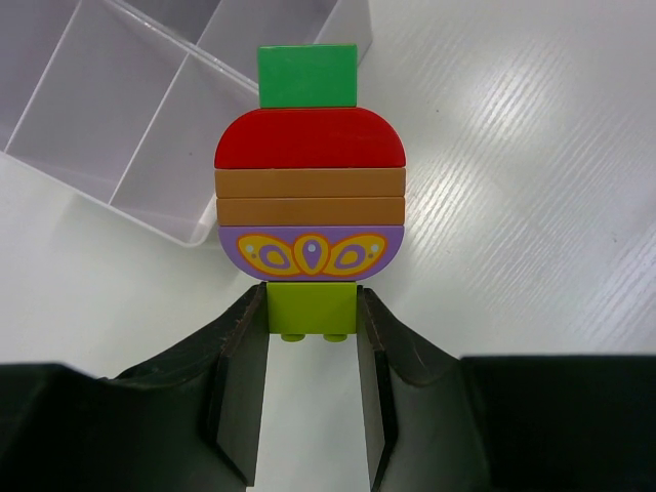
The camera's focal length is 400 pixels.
> Next, the distance between the spot at (387, 215) and the green brick at (308, 75). I need it in cm. Tell me briefly.
Around 5.1 centimeters.
> Next, the distance between the lime brick at (311, 305) and the purple brick at (311, 251). I need it in cm. Tell me briefly.
Around 2.1 centimeters.
> Next, the distance between the tabletop at (513, 154) and the red rounded brick at (311, 138). I need it in cm. Tell me briefly.
Around 18.1 centimeters.
> Next, the distance between the spot at (390, 282) and the spot at (127, 18). I need it in cm. Tell me briefly.
Around 21.2 centimeters.
> Next, the distance between the spot at (576, 197) and the spot at (555, 45). I need it in cm. Tell me briefly.
Around 10.0 centimeters.
> Next, the distance between the spot at (219, 477) and the spot at (588, 139). I need it in cm. Tell me briefly.
Around 27.3 centimeters.
> How far back from the lens is the lime brick at (311, 305) in cm? Tell me briefly.
Roughly 14.3 centimeters from the viewpoint.
